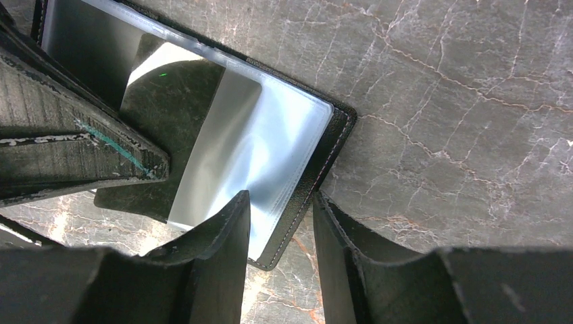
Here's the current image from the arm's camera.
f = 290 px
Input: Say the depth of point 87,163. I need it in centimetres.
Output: about 12.2 centimetres
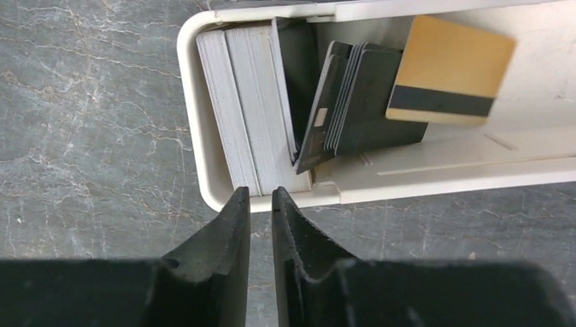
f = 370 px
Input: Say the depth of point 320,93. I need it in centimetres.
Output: about 16.2 centimetres
